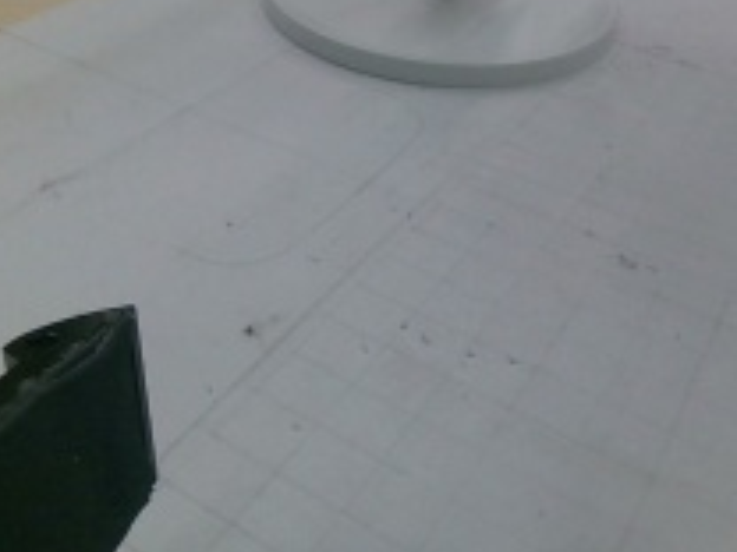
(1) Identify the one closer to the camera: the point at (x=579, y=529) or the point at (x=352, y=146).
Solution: point at (x=579, y=529)
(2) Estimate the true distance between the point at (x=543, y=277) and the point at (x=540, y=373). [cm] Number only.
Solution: 4.9
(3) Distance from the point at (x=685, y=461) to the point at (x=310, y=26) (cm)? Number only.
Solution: 29.1
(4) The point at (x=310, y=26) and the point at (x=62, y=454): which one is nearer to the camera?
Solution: point at (x=62, y=454)
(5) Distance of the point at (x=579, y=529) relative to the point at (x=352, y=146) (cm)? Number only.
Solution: 20.1
